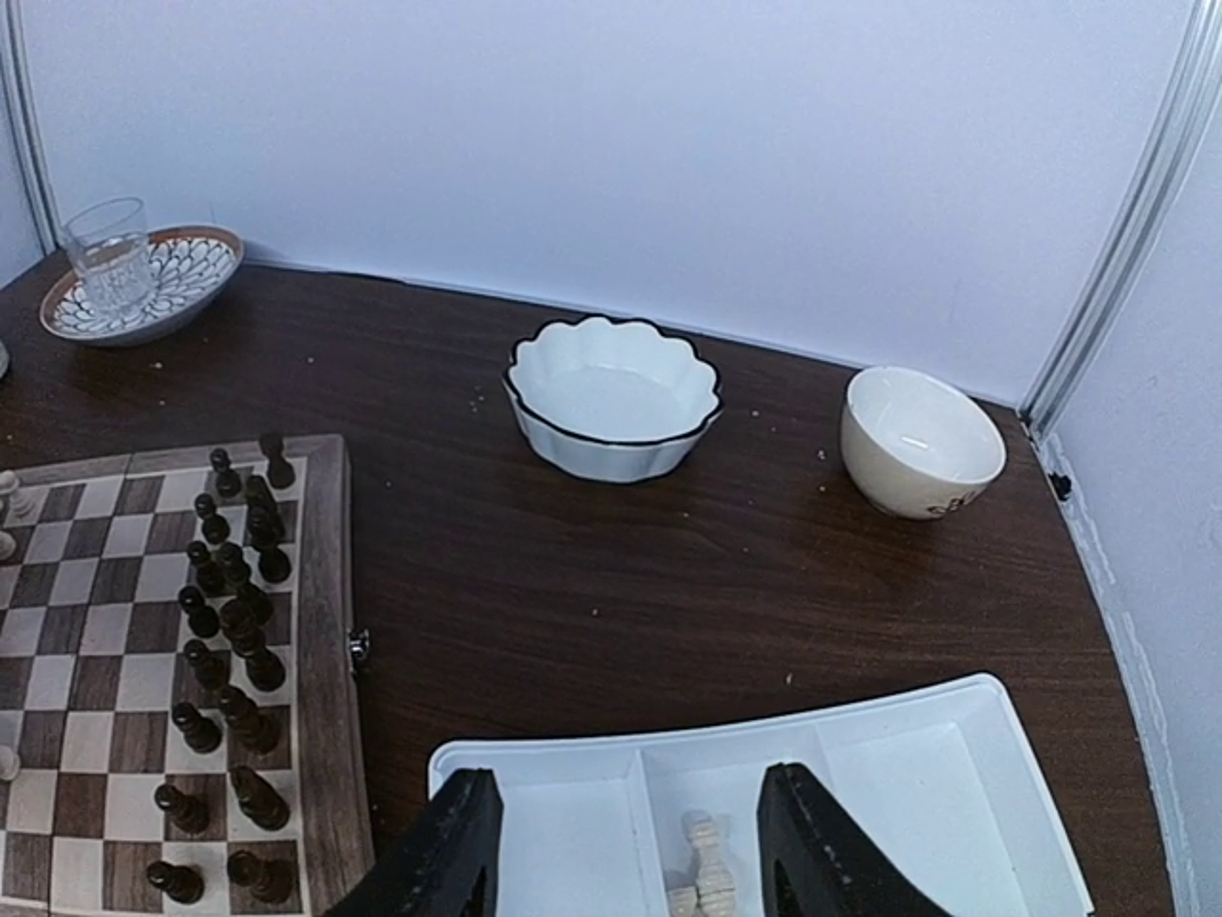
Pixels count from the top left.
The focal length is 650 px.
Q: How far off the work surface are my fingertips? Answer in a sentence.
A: The tool tip's height over the work surface is 0.181 meters.
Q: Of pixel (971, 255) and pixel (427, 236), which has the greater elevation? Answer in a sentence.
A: Of pixel (971, 255) and pixel (427, 236), pixel (971, 255) is higher.
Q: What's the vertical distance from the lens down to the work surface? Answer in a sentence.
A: The camera is 0.283 meters above the work surface.
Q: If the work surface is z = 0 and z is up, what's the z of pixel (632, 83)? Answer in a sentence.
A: Relative to the work surface, the height of pixel (632, 83) is 0.195 meters.
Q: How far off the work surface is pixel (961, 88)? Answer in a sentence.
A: Measured up from the work surface, pixel (961, 88) is at 0.259 meters.
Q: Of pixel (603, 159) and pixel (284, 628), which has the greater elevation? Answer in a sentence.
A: Of pixel (603, 159) and pixel (284, 628), pixel (603, 159) is higher.
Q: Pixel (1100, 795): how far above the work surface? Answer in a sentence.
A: Measured up from the work surface, pixel (1100, 795) is at 0.000 meters.
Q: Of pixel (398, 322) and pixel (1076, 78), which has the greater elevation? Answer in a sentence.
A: Of pixel (398, 322) and pixel (1076, 78), pixel (1076, 78) is higher.
